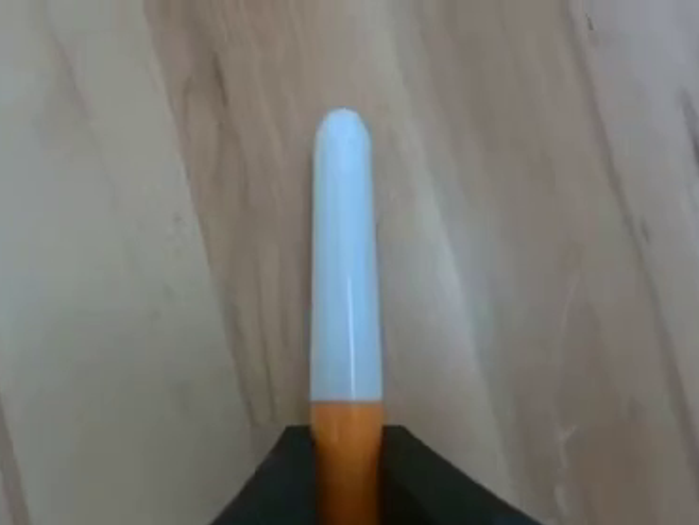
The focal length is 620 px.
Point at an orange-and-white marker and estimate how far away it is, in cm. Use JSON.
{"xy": [346, 327], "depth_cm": 9.9}
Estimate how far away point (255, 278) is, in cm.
10.8
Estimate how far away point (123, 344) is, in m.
0.11
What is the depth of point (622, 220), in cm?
10.8
